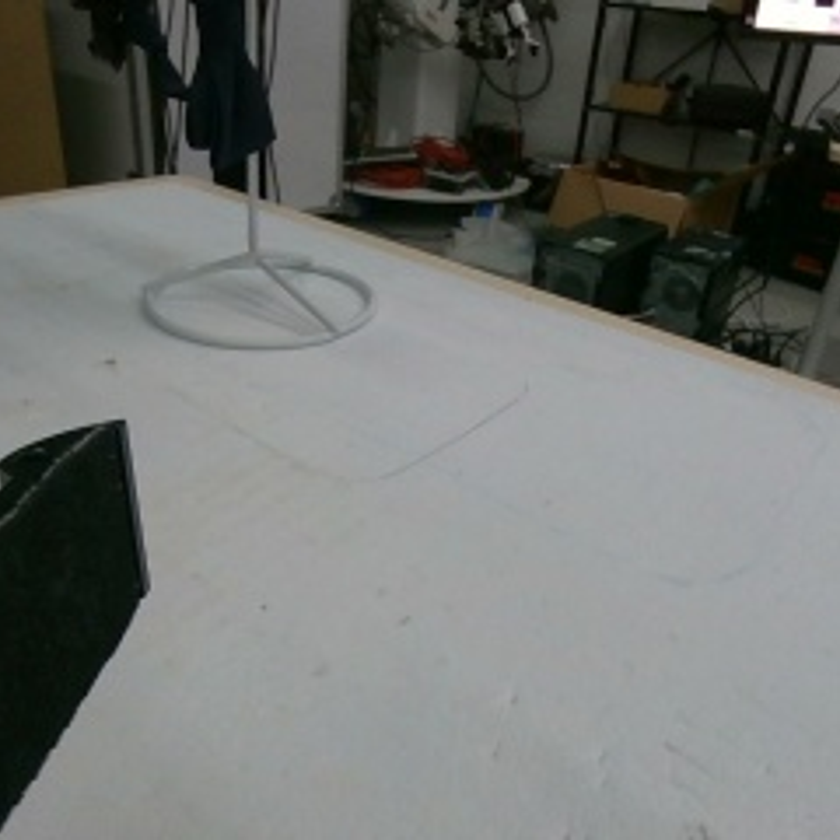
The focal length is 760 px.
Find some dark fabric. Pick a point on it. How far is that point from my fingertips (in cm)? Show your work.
Where the fingertips would meet: at (481, 463), depth ≈ 11.2 cm
Dark fabric: at (232, 124), depth ≈ 36.3 cm
Ahead = object depth − fingertip depth = 36.3 − 11.2 = 25.1 cm
Right of the fingertips ≈ -9.9 cm
Down from the fingertips ≈ -14.7 cm
Straight-line distance = √(ahead² + right² + down²) = √(25.1² + (-9.9)² + (-14.7)²) = 30.7 cm
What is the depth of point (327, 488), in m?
0.299
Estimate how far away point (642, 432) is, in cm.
35.6
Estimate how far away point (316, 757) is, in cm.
19.6
